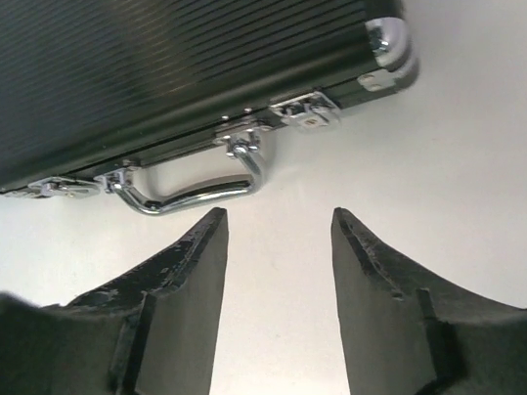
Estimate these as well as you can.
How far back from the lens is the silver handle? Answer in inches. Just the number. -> 10.5
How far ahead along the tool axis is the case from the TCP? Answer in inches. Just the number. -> 4.4
